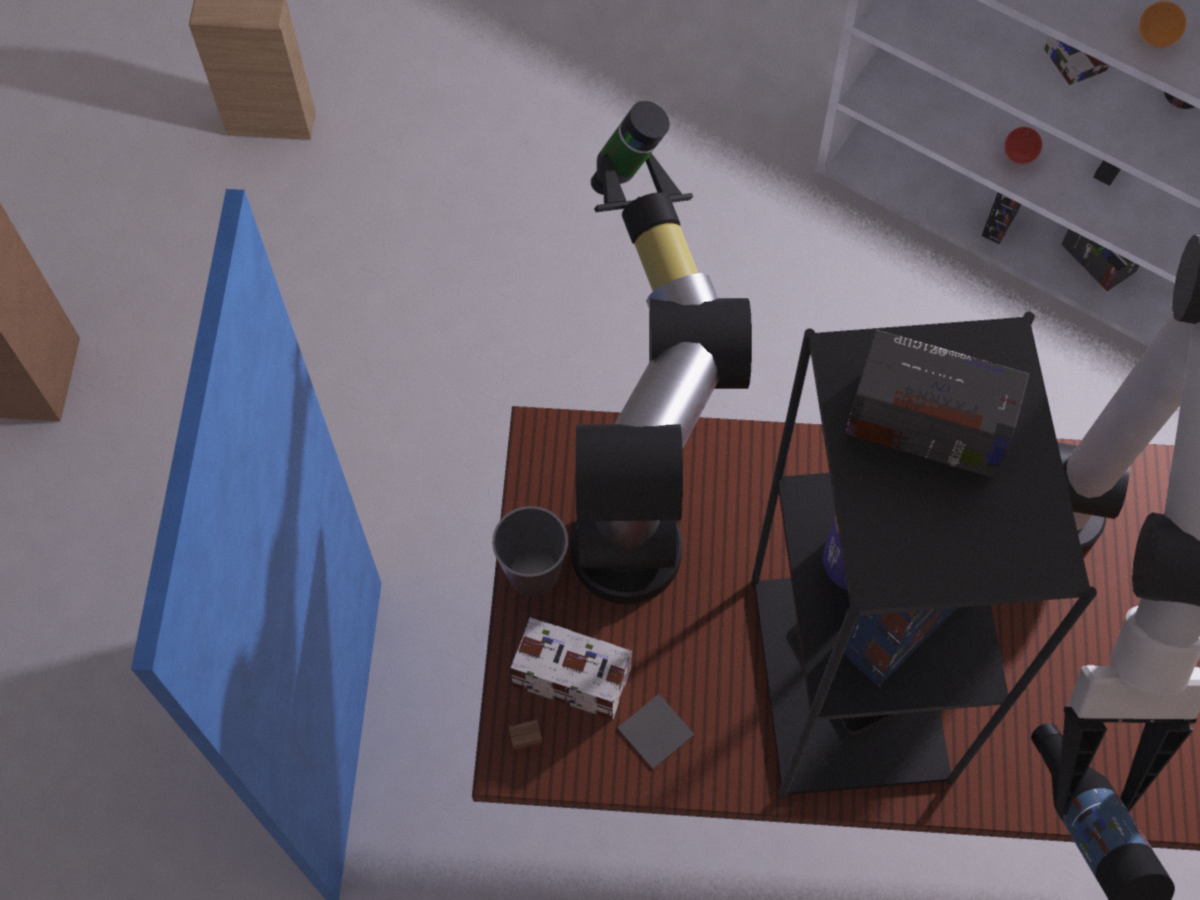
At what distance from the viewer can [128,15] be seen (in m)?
3.348

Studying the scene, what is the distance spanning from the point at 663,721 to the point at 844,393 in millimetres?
653

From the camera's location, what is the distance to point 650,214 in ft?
6.349

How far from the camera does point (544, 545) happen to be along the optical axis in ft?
6.730

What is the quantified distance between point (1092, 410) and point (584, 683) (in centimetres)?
140.7

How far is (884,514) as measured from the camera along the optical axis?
140.6 cm

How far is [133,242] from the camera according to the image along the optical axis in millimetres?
3117

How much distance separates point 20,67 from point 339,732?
5.270ft

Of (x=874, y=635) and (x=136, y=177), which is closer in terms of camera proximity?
(x=874, y=635)

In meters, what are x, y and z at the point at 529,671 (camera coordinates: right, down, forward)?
(-0.082, 0.257, 1.930)

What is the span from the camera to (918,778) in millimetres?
1934

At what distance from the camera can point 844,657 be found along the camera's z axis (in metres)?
1.674

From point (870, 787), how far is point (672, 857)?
2.474 ft

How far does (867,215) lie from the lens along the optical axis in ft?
10.282

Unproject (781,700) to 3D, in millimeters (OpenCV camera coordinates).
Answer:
(215, 297, 1975)

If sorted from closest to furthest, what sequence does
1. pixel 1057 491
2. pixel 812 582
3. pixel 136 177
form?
pixel 1057 491 → pixel 812 582 → pixel 136 177
